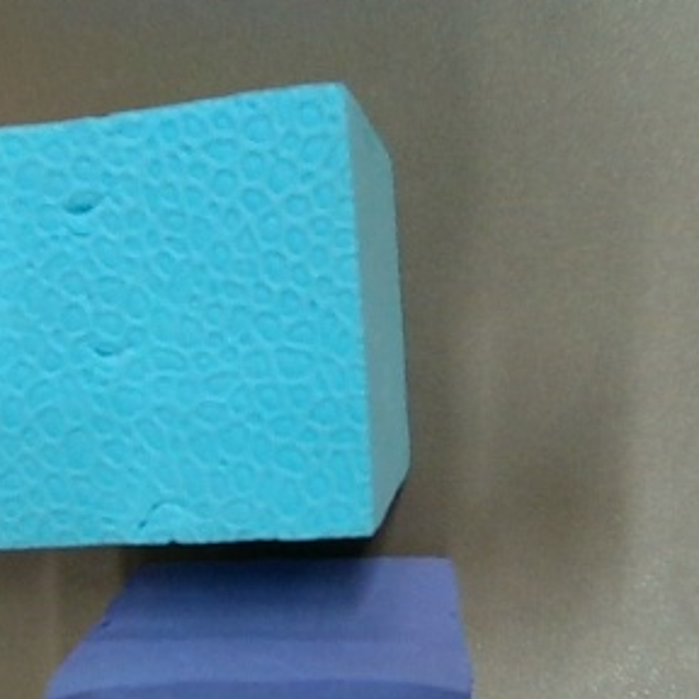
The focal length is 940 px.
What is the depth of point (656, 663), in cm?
18.1
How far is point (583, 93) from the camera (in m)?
0.17
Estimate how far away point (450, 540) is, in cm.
18.4
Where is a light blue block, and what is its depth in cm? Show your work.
Position in the image: (171, 282)
Endpoints: (156, 111), (192, 541)
Apparent size = √((192 - 156)² + (541 - 111)²) = 432 px
Actual size ≈ 5.7 cm
Distance from the camera = focal length · actual size / apparent size = 940 · 5.7 / 432 = 12.4 cm
